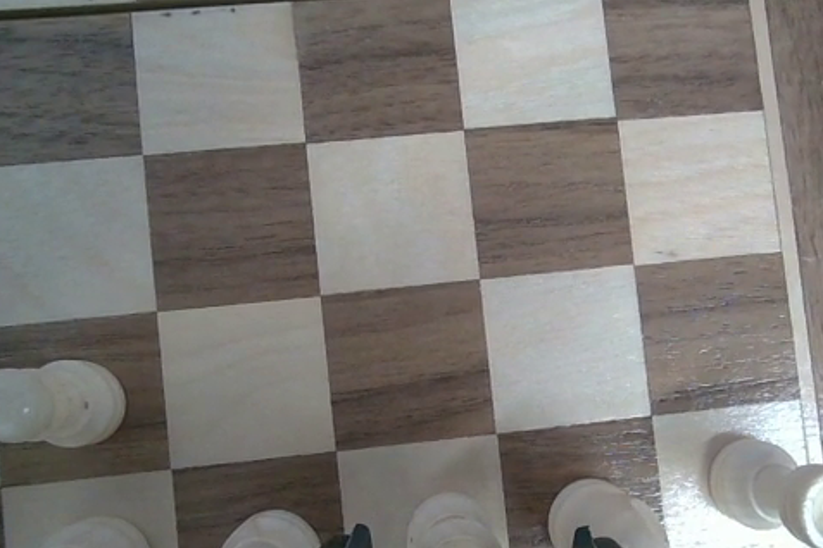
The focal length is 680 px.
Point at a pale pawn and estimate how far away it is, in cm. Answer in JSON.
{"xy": [66, 402], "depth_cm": 10.7}
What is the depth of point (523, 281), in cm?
13.0
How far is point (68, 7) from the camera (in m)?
0.13
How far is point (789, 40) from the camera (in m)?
0.14
